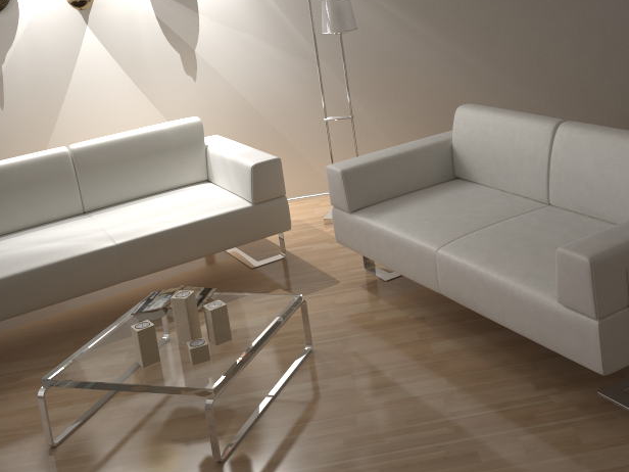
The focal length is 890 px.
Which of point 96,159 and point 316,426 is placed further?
point 96,159

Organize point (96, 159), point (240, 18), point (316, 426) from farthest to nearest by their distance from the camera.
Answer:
point (240, 18), point (96, 159), point (316, 426)

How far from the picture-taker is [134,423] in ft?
11.6

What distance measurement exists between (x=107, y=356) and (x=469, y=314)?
4.84 ft

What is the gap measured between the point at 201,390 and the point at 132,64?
294cm

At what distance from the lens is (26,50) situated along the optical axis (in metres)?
5.49

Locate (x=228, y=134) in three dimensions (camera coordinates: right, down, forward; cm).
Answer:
(-55, -64, 571)

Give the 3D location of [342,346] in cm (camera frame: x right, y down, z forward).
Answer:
(12, 44, 383)

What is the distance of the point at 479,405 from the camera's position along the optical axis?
3.26 metres

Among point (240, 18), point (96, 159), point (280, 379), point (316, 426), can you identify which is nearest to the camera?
point (316, 426)

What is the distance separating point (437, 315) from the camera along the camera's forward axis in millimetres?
3967

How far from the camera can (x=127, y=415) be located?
11.8ft

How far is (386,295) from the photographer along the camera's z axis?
4.24m

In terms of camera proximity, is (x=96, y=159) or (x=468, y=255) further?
(x=96, y=159)

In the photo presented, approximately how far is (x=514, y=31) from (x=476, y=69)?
1.15ft

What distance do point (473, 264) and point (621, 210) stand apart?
0.62m

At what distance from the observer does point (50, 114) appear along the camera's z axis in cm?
562

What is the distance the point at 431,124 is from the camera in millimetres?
5748

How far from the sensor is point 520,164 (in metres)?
3.96

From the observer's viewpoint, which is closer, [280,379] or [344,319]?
[280,379]

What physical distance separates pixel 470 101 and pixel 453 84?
159 mm

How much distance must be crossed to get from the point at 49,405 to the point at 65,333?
675 millimetres

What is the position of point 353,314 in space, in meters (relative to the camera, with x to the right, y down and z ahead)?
(0.18, 0.33, 4.11)
